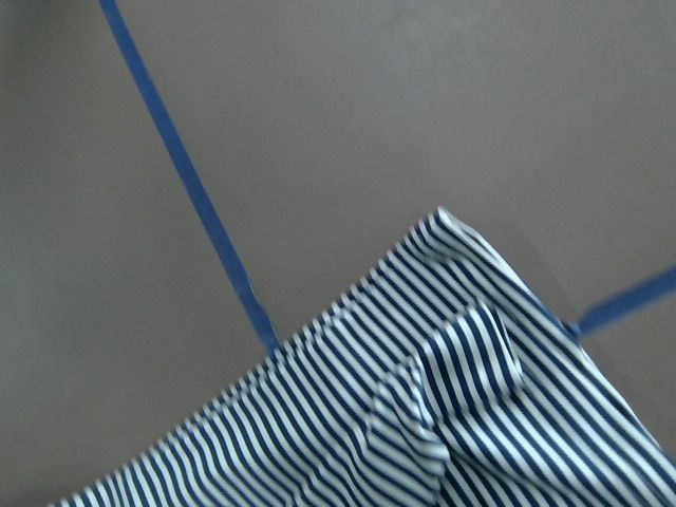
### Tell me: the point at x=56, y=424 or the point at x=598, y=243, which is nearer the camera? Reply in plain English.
The point at x=598, y=243 is closest.

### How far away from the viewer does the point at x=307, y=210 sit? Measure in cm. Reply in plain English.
24.9 centimetres.

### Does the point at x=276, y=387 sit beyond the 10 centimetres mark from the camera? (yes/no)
yes

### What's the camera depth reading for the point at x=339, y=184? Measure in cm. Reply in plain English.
Somewhere near 24.8 centimetres.

